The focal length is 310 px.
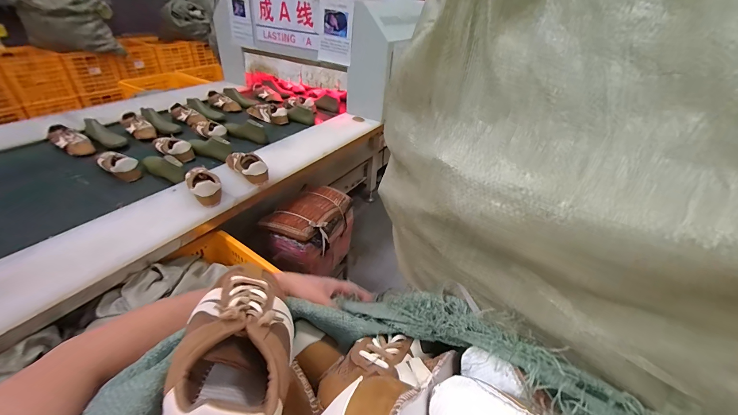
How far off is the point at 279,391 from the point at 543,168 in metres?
0.287

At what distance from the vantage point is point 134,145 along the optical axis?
1.372m

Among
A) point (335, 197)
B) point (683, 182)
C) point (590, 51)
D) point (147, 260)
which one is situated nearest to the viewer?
point (683, 182)

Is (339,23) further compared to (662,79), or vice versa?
(339,23)

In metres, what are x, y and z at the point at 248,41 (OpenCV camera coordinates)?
(-0.787, -1.083, 2.044)

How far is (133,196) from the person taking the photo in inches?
44.75

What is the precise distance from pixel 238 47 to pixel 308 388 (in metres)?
2.275

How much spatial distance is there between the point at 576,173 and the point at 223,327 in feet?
1.036

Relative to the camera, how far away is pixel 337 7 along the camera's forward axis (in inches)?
63.48

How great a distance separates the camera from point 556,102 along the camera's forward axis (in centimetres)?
28.6

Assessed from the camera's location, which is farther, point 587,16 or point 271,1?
point 271,1

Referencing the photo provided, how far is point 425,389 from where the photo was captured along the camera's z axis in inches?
10.68

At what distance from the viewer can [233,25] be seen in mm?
1954

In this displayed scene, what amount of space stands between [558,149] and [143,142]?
1619 millimetres

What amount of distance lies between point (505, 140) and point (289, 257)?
39.92 inches

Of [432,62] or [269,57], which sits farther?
[269,57]

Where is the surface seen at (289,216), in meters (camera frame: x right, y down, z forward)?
(-0.308, 0.036, 1.203)

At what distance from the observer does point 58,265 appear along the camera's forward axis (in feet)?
2.644

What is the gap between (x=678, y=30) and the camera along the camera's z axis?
22.7cm

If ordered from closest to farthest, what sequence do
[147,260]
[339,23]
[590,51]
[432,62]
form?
[590,51] → [432,62] → [147,260] → [339,23]

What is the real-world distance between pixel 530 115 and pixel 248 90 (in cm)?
220.3

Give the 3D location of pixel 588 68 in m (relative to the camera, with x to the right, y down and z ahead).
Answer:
(0.191, -0.121, 0.271)

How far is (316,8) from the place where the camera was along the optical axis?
1668 mm
